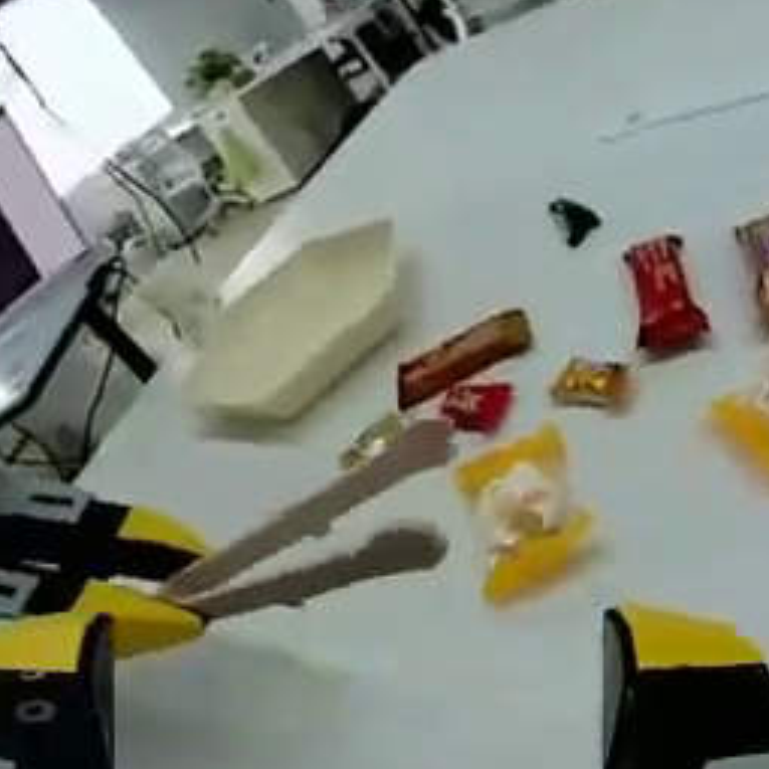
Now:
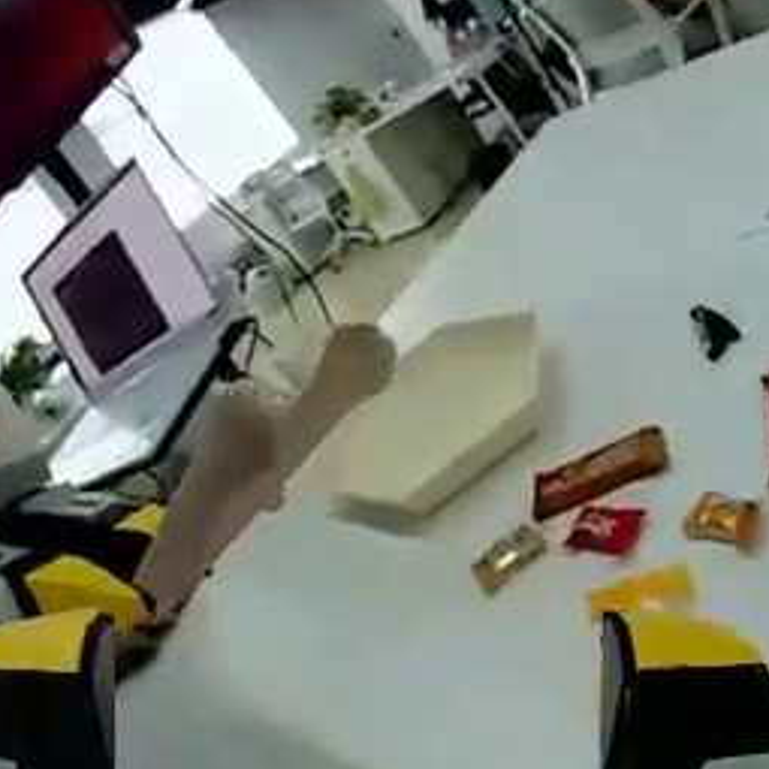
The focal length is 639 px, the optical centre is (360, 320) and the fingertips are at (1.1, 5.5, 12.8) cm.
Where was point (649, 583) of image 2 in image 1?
[519, 450]
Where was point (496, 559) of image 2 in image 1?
[363, 448]
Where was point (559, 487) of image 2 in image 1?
[422, 372]
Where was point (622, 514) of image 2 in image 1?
[488, 389]
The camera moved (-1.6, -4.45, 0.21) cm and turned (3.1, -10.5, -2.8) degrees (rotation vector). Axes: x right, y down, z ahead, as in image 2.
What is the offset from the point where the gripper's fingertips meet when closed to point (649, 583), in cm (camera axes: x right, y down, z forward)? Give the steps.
In image 1: (519, 450)
Lens distortion: too large to triangulate
Depth ≈ 25.3 cm
Right of the camera ≈ 13.3 cm
Down from the camera ≈ 12.0 cm
From the fingertips = (right, down, depth) - fingertips = (13.3, 12.0, 25.3) - (1.1, 5.5, 12.8) = (12.2, 6.5, 12.5) cm
Would closing now pinch that exact spot? no
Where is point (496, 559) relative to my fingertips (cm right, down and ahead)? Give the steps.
In image 1: (363, 448)
Lens distortion: too large to triangulate
Depth ≈ 33.6 cm
Right of the camera ≈ 7.7 cm
Down from the camera ≈ 13.4 cm
From the fingertips = (right, down, depth) - fingertips = (7.7, 13.4, 33.6) - (1.1, 5.5, 12.8) = (6.6, 7.9, 20.8) cm
Would closing now pinch that exact spot? no
